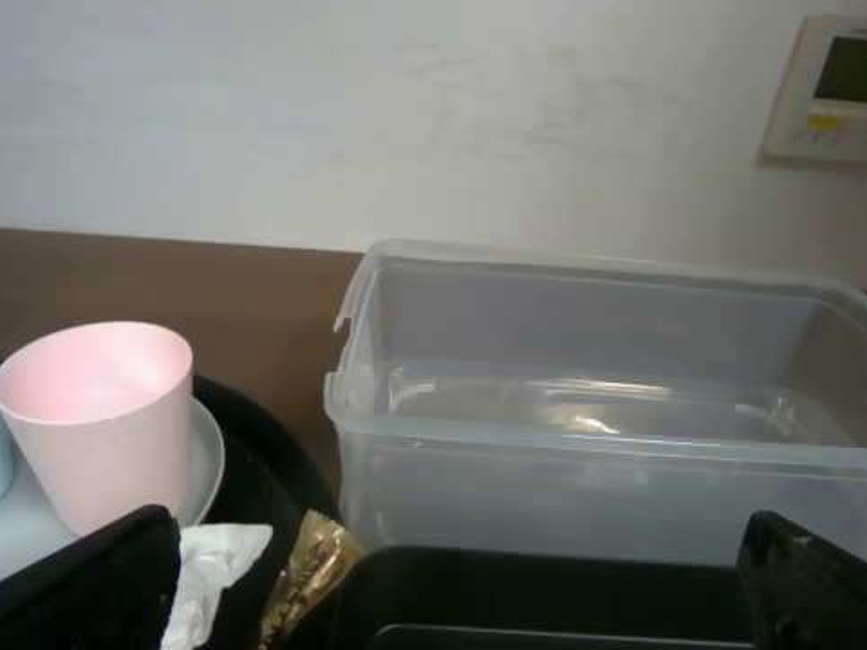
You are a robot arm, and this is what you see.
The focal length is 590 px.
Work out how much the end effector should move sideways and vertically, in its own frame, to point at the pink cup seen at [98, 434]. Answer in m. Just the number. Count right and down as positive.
-0.152, 0.074

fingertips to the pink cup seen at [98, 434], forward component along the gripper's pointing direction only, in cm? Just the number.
13.2

